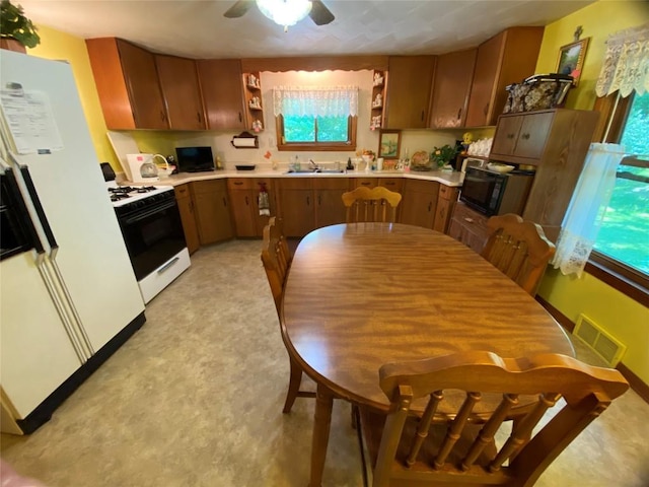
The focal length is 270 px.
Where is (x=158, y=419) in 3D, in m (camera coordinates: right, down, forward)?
(-0.87, 0.93, 1.41)

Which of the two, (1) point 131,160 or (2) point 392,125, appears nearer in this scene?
(1) point 131,160

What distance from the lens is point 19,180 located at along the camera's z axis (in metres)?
1.24

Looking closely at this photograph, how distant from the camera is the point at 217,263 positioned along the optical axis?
124 inches

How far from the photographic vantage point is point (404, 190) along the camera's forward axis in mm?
3455

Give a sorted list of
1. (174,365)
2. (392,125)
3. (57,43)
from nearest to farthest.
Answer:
1. (174,365)
2. (57,43)
3. (392,125)

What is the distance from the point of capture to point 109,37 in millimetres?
2518

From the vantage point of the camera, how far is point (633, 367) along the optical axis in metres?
1.56

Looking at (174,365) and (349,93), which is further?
(349,93)

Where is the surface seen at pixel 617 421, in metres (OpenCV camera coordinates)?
(1.51, 0.92, 1.38)

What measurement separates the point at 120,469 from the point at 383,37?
366 centimetres

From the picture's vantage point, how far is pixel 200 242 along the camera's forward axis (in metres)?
3.44

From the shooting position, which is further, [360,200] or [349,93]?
[349,93]

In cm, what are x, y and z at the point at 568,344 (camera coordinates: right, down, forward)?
(77, 32, 85)

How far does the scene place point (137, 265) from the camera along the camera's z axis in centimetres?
218

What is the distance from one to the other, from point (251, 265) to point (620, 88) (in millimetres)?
3214

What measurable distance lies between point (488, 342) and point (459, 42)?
3.12 m

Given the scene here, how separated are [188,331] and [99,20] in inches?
102

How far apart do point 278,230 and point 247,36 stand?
232 cm

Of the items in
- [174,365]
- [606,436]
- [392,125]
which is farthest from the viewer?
[392,125]

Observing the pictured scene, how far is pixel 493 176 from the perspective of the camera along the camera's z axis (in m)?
2.16

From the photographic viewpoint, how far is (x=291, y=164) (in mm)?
3855

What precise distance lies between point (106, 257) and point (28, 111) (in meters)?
0.87
